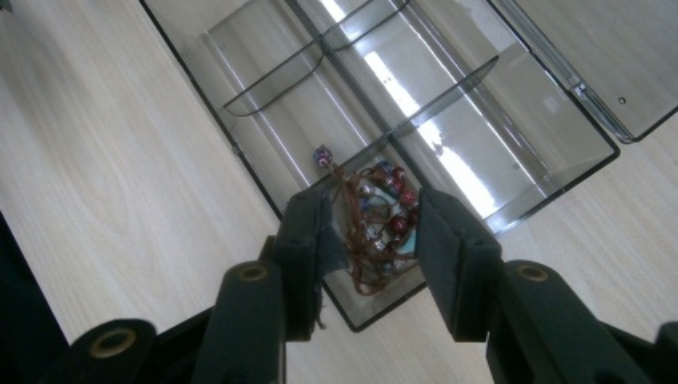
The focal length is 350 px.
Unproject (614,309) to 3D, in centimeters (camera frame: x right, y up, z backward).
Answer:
(13.3, -5.7, -16.6)

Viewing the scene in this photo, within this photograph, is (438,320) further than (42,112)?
No

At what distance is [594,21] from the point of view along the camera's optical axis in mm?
177

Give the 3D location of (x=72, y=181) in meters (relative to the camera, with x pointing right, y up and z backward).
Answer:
(-0.160, 0.006, -0.208)

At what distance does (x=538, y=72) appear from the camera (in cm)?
17.9

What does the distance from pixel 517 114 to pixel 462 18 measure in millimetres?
60

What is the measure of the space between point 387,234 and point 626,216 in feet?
0.383

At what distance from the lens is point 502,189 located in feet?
0.581

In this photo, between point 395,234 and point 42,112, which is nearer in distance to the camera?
point 395,234

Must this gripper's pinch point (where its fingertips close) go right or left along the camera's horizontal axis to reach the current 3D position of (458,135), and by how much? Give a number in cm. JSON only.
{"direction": "right", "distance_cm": 5.4}

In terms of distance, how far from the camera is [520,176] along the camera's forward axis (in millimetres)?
177

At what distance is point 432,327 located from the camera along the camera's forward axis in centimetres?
17.5

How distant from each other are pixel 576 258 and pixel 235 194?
0.179 metres

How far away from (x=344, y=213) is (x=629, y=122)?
14.9 cm

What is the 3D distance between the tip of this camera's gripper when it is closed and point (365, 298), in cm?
8.4

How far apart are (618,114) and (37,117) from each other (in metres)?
0.330

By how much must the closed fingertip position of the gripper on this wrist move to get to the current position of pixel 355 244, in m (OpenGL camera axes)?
(0.000, -0.020, -0.064)

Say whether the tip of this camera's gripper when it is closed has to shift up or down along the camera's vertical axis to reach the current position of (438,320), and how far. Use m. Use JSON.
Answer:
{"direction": "down", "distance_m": 0.059}

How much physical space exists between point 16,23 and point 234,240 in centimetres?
20.3

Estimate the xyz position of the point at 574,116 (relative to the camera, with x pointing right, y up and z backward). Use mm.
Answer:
(120, 38, -175)

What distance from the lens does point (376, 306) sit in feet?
0.583

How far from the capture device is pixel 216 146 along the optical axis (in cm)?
19.8

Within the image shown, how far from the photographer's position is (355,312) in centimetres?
18.0

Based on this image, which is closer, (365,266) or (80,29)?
(365,266)

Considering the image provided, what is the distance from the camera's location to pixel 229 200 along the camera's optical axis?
0.638ft
